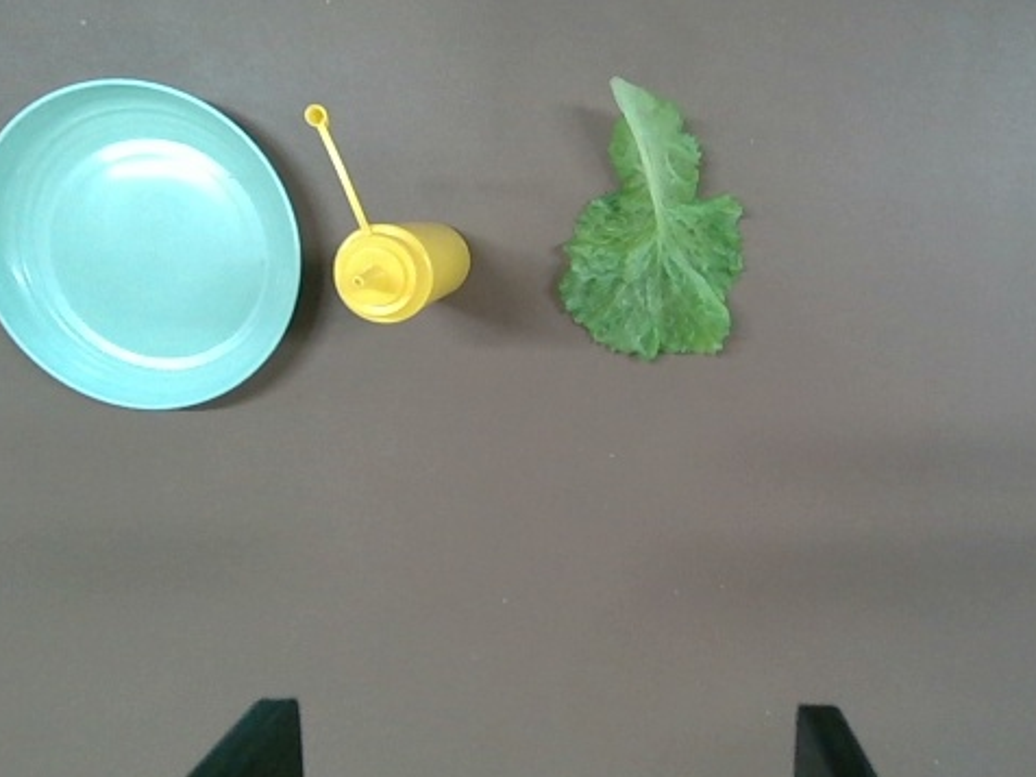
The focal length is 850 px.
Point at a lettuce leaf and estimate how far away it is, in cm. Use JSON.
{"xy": [656, 251], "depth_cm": 52.1}
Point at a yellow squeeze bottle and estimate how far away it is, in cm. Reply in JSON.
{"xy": [403, 270], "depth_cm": 39.3}
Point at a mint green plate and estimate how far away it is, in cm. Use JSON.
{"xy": [131, 240], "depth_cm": 52.6}
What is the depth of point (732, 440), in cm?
56.9
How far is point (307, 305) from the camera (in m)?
0.543
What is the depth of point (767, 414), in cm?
56.5
